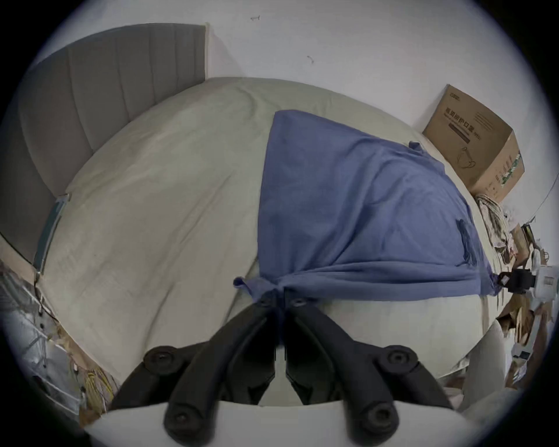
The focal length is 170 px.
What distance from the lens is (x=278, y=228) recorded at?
17.6 centimetres

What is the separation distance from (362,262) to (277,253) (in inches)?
3.64

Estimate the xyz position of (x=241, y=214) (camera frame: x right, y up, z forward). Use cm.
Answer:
(-4.1, 1.0, 17.4)

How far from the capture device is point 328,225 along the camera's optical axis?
184 mm

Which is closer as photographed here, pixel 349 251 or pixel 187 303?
pixel 187 303

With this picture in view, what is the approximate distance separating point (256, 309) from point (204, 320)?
0.07m

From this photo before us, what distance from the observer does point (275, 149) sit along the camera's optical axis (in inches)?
9.59

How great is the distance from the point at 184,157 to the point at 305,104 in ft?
1.36

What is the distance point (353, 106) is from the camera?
0.58 m

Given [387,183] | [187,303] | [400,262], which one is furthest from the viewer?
[387,183]

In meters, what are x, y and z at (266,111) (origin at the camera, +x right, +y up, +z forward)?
(-0.032, 0.272, 0.341)

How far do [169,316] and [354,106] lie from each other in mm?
888

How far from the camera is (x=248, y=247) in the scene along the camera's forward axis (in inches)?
6.21

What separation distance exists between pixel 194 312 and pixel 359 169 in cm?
29.5

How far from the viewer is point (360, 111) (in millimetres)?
547

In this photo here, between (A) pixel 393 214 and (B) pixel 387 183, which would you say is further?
(B) pixel 387 183

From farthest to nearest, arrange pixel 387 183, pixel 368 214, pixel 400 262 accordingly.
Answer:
pixel 387 183 > pixel 368 214 > pixel 400 262

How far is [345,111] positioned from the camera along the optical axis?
0.47 meters

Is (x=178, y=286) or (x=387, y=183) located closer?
(x=178, y=286)

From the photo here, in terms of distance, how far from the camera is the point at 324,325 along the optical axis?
2.64 inches

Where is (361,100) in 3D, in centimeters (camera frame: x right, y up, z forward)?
(50.0, 76.0, 74.3)

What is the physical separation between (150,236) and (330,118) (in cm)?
47.6

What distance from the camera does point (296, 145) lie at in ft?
0.83
